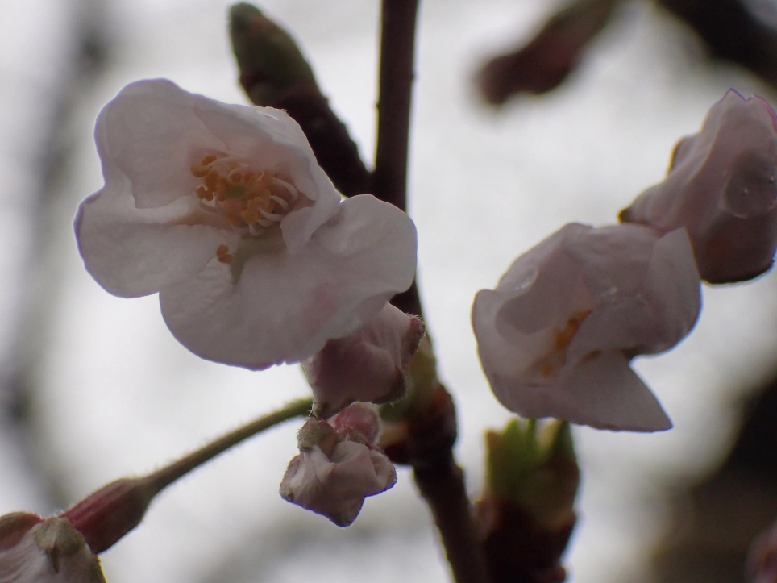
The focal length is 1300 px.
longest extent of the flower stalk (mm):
22
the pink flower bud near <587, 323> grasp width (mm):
18
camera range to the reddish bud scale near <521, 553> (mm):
124
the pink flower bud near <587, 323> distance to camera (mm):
97
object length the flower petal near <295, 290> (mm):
19
